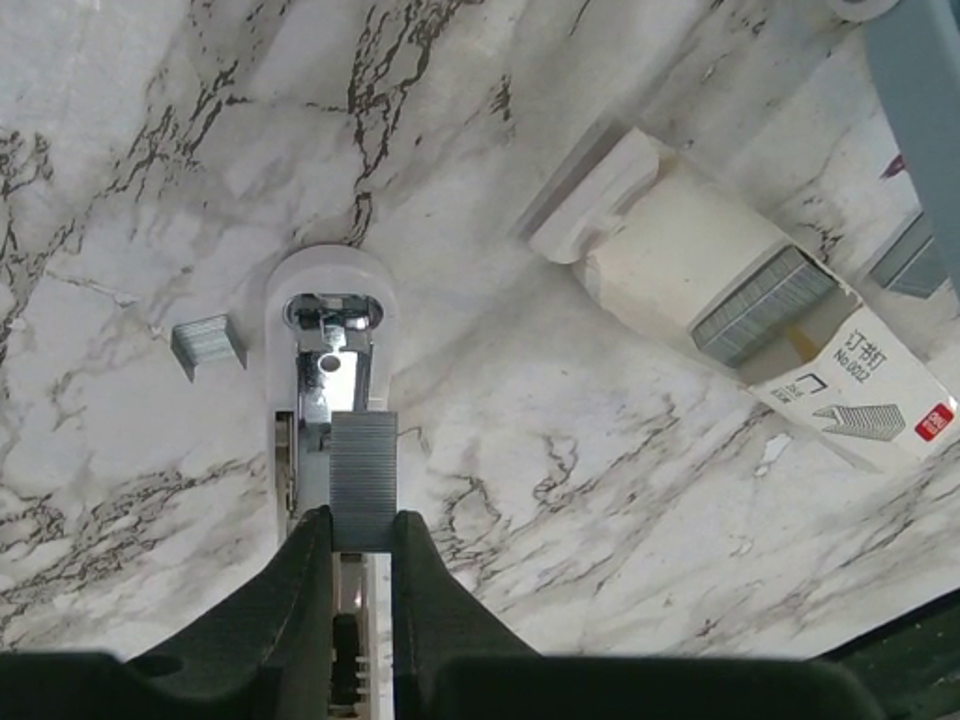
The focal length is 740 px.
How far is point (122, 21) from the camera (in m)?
0.11
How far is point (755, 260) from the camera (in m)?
0.16
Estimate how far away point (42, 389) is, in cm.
16.4
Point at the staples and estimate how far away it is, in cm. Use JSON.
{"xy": [363, 466], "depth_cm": 13.9}
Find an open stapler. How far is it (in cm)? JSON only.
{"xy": [328, 270], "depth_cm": 14.0}
